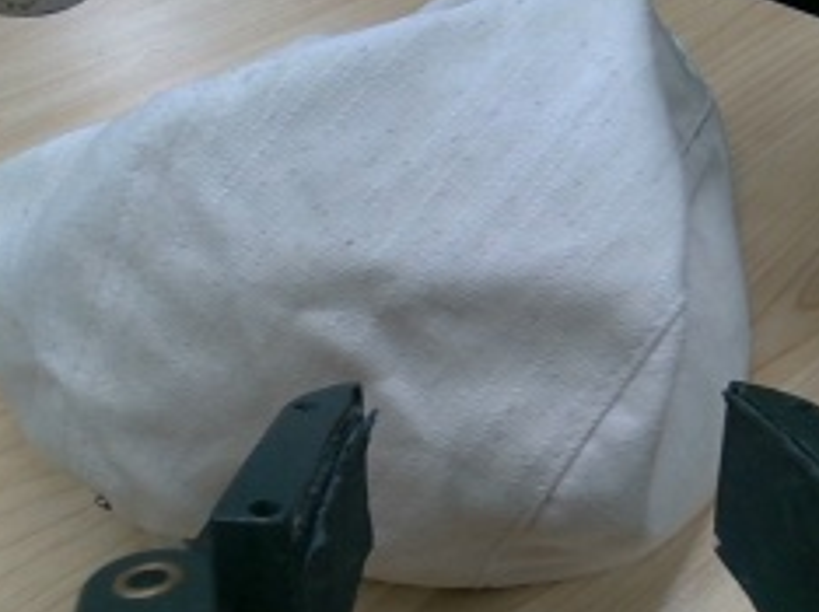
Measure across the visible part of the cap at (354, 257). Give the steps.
Real span ≈ 11.0 cm
Edges: (280, 52), (473, 584)
Apparent span = √((473 − 280)² + (584 − 52)²) = 566 px
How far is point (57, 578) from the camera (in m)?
0.172
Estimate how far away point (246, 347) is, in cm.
13.6
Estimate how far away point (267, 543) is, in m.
0.070
